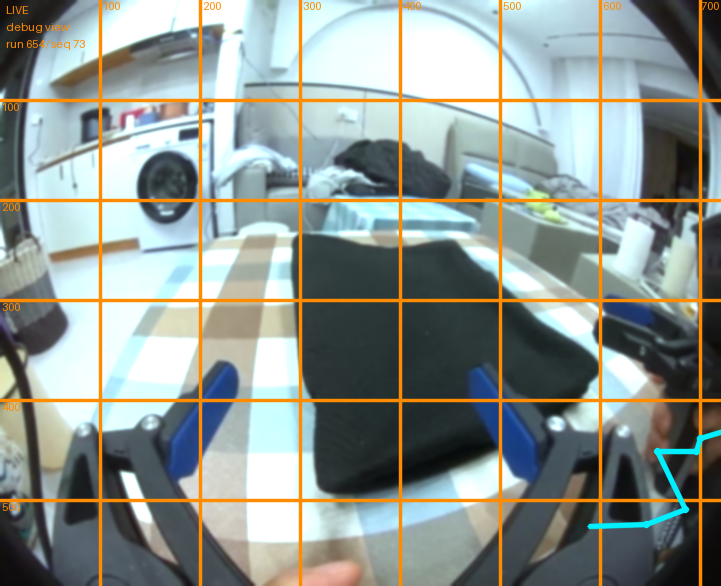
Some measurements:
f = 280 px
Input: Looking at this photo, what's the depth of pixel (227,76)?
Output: About 1.27 m.
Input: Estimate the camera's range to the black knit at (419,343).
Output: About 0.28 m.
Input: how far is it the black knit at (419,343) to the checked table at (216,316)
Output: About 0.25 m.
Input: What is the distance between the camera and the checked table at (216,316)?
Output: About 0.32 m.
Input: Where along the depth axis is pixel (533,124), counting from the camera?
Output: About 2.75 m.
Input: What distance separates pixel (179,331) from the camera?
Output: About 0.28 m.
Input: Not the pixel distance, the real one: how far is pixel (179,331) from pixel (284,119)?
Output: About 2.19 m.
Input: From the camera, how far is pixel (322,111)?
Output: About 2.01 m.
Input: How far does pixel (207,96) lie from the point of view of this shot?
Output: About 1.46 m.
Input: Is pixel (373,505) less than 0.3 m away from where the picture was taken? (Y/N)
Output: Y.
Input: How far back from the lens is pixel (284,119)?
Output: About 1.92 m.
